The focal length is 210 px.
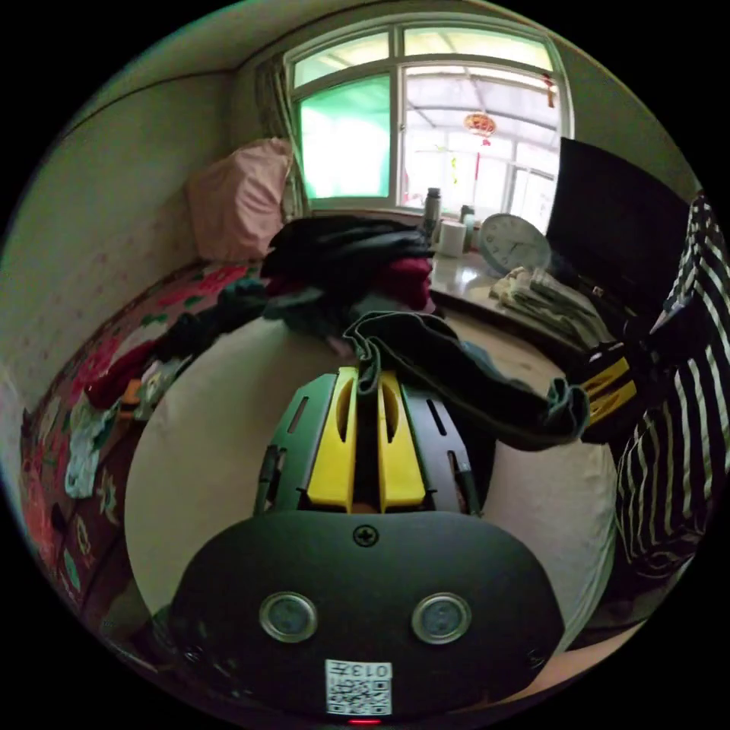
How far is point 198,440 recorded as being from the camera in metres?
0.392

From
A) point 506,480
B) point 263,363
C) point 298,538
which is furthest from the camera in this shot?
point 263,363

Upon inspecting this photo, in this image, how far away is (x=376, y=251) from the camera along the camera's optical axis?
38.6 cm

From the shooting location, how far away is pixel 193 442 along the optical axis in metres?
0.387

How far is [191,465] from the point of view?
0.350 metres

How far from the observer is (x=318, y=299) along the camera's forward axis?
0.445 m

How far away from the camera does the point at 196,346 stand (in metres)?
0.639

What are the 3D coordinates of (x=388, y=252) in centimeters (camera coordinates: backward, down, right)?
(-39.3, -24.0, 4.3)

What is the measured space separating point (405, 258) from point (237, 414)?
51.7 centimetres

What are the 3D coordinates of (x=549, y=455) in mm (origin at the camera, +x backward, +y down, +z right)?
(-348, 186, 404)

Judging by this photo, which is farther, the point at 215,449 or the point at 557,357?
the point at 557,357

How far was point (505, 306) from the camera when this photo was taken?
0.651 meters

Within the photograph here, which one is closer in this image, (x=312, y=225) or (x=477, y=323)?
(x=312, y=225)

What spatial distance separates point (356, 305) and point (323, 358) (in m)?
0.186

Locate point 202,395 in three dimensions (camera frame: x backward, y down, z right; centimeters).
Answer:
(-47.9, 6.4, -45.2)

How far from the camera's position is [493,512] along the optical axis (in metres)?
0.294

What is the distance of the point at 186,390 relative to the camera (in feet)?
1.603

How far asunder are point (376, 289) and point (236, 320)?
601mm

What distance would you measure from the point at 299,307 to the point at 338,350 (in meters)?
0.147

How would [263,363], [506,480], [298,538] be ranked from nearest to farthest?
[298,538], [506,480], [263,363]

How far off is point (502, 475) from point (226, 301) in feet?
3.513

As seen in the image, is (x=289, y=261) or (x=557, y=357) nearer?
(x=289, y=261)

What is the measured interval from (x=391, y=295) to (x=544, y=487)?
523mm
